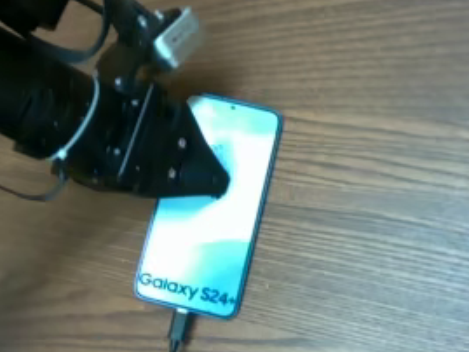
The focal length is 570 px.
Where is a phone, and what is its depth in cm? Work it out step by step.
Position in the image: (190, 276)
Opposite edges: (183, 310), (235, 102)
Span in pixels = sqrt((235 - 183)^2 + (310 - 102)^2) = 214 px
Actual span ≈ 16.2 cm
Distance = focal length * actual span / span in pixels = 570 * 16.2 / 214 = 43.1 cm
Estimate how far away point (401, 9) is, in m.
0.42
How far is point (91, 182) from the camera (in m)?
0.37
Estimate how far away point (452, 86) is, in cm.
38.9
